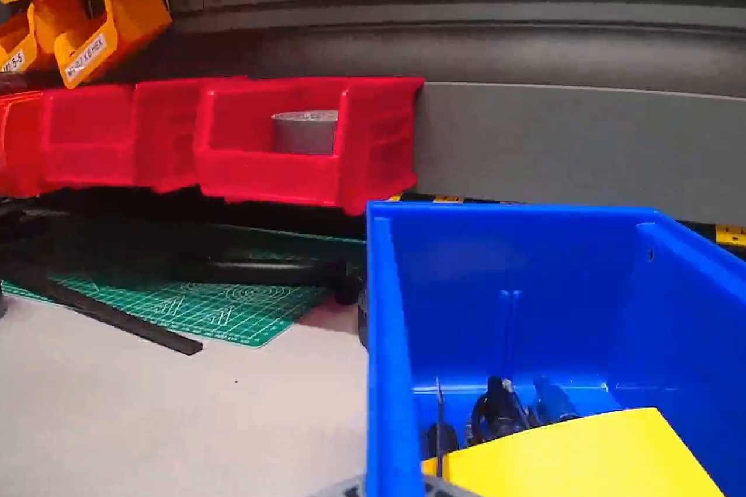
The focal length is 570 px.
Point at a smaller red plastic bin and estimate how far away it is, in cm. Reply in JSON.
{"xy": [237, 156], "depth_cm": 33.3}
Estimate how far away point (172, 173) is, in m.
0.40
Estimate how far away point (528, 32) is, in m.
0.42
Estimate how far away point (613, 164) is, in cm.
37.6
